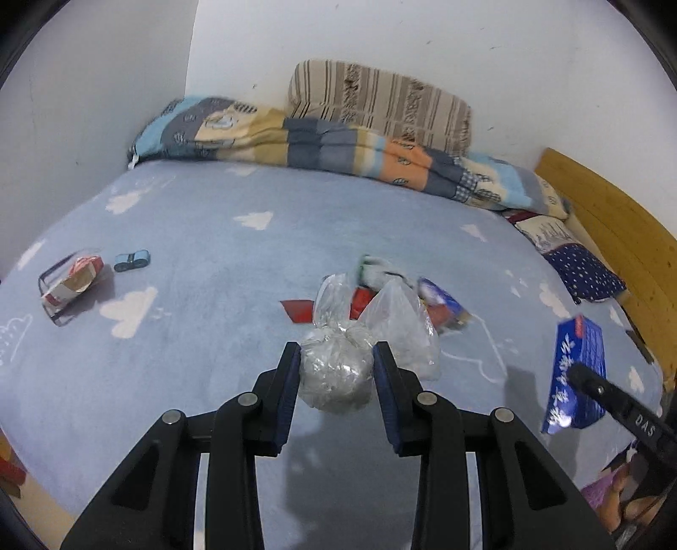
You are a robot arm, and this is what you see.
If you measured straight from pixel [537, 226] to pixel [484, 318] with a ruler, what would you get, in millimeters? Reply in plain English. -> Pixel [484, 318] lies at a distance from pixel [537, 226] of about 700 millimeters.
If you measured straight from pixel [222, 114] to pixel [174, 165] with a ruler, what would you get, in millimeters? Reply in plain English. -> Pixel [174, 165] lies at a distance from pixel [222, 114] of about 241 millimeters.
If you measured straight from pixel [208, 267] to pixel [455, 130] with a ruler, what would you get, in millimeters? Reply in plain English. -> Pixel [455, 130] lies at a distance from pixel [208, 267] of about 1030 millimeters.
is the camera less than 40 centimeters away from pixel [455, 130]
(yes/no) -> No
